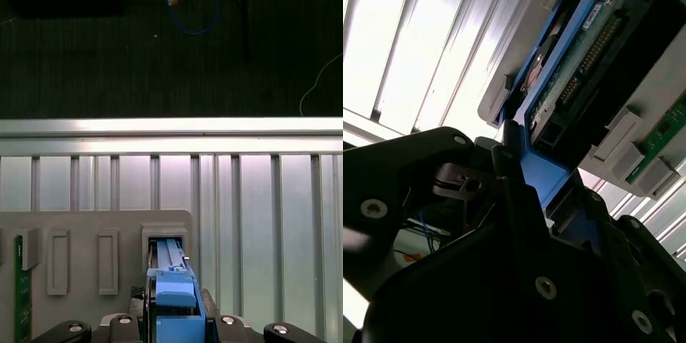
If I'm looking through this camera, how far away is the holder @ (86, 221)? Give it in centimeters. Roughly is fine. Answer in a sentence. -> It's 26 cm away.
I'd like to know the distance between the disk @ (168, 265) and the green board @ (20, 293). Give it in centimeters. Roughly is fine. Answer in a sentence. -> It's about 16 cm.
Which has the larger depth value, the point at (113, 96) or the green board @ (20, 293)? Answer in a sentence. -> It would be the point at (113, 96).
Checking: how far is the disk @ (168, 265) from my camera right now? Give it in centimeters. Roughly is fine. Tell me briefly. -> About 16 cm from the camera.
